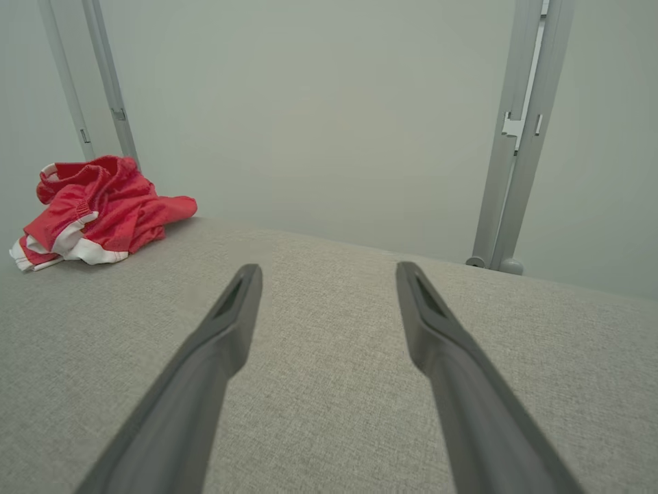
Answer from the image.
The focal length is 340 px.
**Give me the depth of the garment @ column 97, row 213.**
About 361 millimetres

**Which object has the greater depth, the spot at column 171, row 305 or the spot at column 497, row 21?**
The spot at column 497, row 21

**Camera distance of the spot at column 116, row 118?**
About 861 millimetres

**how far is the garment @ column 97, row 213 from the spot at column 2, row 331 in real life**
About 144 millimetres

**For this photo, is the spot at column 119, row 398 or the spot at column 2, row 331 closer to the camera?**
The spot at column 119, row 398

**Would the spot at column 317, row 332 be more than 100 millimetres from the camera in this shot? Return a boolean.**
True

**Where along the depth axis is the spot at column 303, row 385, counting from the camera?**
About 219 millimetres

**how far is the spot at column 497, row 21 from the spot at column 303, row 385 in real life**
About 550 millimetres

